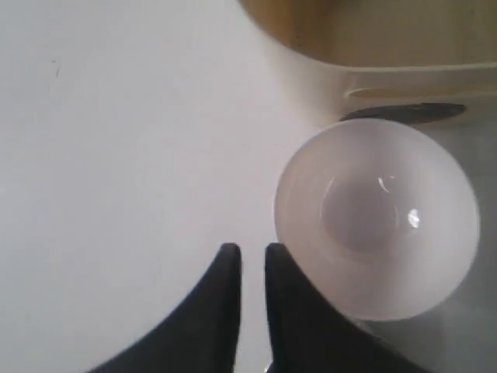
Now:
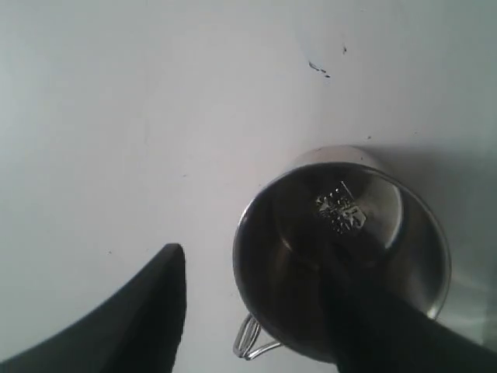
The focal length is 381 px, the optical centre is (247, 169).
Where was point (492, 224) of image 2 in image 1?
out of view
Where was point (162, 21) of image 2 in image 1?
[169, 226]
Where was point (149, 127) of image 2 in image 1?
[146, 314]
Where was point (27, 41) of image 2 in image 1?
[50, 231]
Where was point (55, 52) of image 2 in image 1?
[73, 242]
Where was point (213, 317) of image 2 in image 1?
out of view
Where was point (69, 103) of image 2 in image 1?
[77, 287]
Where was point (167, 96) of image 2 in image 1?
[165, 288]
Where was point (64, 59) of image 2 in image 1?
[80, 249]
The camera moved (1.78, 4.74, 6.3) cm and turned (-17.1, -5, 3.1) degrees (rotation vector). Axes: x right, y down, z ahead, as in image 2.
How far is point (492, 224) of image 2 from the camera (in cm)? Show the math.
Same point in image 1: out of view, so can't triangulate
Depth ≈ 20.7 cm
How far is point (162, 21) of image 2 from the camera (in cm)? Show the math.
Same point in image 1: (169, 226)
Lens distortion: small
Without the rotation = (169, 226) rotated by (17.1, 5, -3.1) degrees = (203, 115)
Parallax in y = 115 - 21 = 94 px
Pixels from centre = 115 - 169 = -54 px
Depth = (focal length · move down - pixels from centre · move ahead) / parallax = (381 · 4.74 - (-54) · 6.3) / 94 = (1805.94 - (-340.2)) / 94 = 2146.14 / 94 = 22.8 cm
